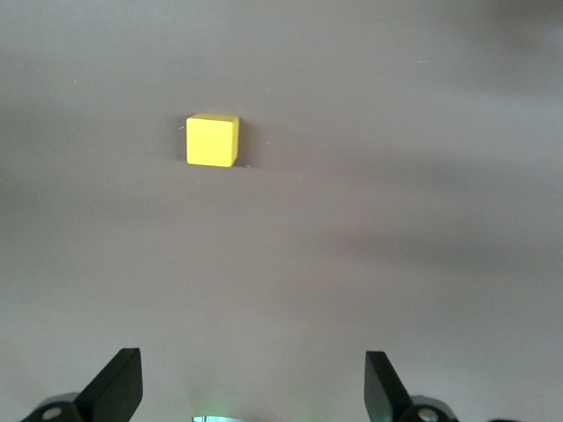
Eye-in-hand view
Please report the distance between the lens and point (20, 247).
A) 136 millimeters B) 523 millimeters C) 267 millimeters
B
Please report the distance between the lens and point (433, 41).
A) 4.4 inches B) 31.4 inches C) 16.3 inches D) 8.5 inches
C
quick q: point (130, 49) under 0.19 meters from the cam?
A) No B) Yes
A
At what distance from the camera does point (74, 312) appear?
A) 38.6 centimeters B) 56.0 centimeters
B
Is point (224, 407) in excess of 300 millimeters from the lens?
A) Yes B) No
A
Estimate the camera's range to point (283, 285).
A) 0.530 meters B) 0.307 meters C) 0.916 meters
A
